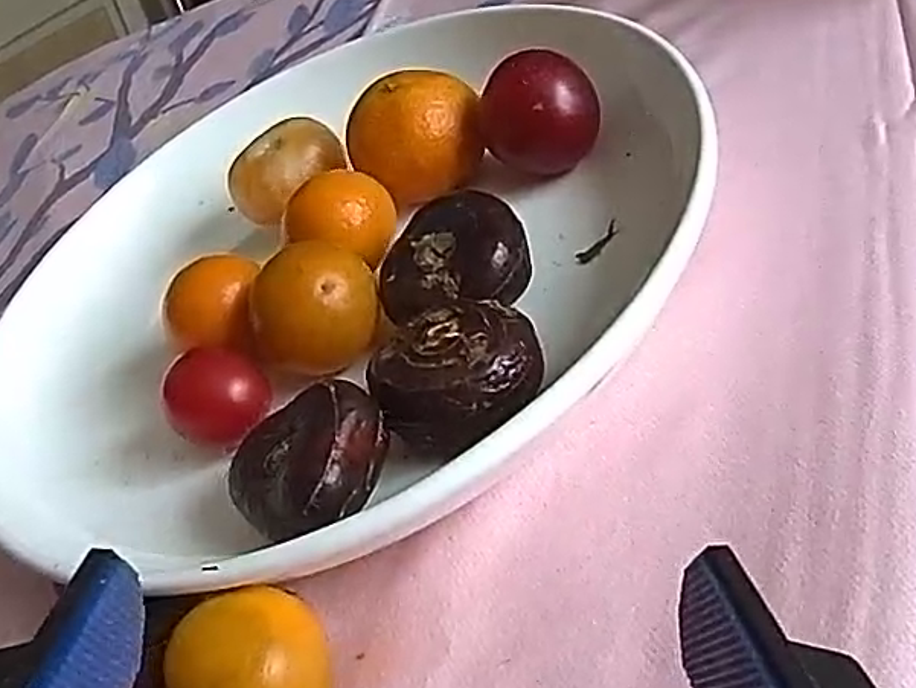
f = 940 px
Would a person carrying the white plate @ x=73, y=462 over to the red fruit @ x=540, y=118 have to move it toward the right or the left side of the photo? right
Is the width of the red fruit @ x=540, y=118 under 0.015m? nope
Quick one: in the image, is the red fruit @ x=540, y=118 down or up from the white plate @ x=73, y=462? up
